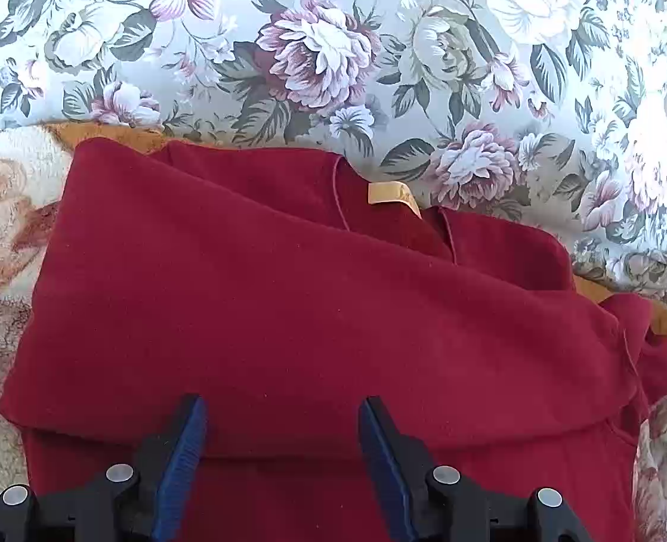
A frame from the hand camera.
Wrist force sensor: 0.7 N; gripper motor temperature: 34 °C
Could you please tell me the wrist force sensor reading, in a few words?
It reads 0.7 N.

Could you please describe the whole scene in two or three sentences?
A dark red garment lies partly folded on a soft, patterned surface, with a small tan label showing at its neckline. Behind it is a pale, shiny fabric printed with pink and white flowers and grey-green leaves. Two dark gripper fingers reach in from the bottom of the view.

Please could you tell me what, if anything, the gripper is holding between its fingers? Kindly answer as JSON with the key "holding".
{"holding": null}

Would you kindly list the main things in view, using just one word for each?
Garment, label, fabric, gripper

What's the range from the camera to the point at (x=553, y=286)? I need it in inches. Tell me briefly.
Approximately 9.4 inches.

